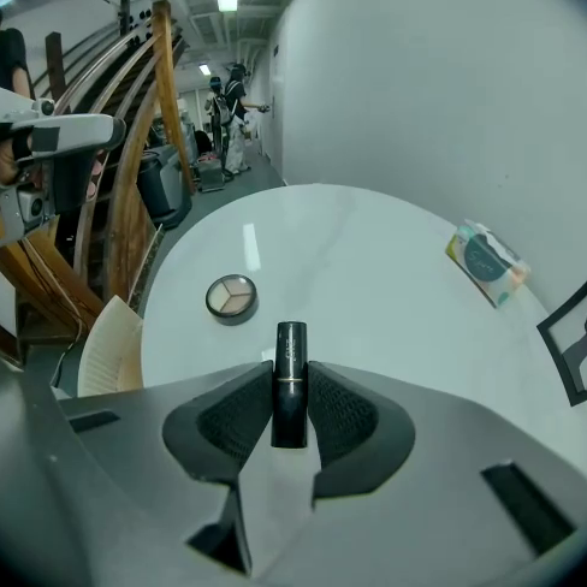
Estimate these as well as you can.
Not the length, the width: how wide is the round makeup compact @ (230, 297)? Answer: 1.9 inches
Give me the depth of the round makeup compact @ (230, 297). Answer: 6.5 inches
